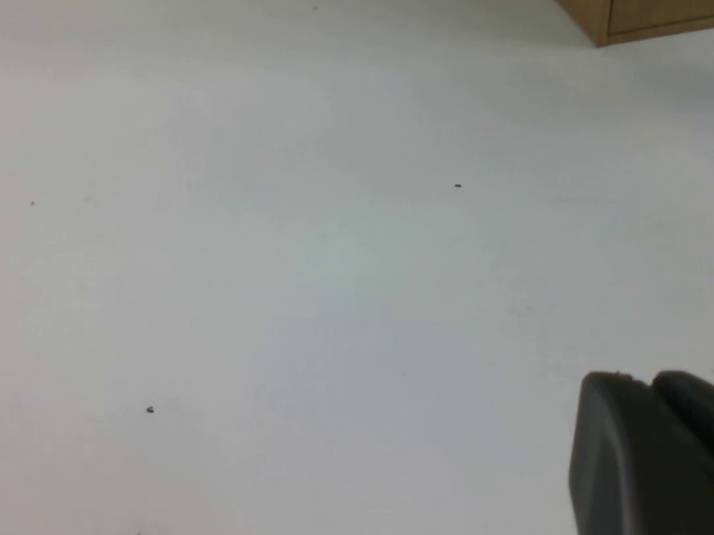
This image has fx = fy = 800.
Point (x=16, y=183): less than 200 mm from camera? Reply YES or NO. NO
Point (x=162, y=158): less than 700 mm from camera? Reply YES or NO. YES
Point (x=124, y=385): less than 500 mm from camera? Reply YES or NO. YES
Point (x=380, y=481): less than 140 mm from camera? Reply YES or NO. NO
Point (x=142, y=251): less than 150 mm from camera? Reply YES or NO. NO
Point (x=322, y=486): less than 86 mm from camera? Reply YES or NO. NO
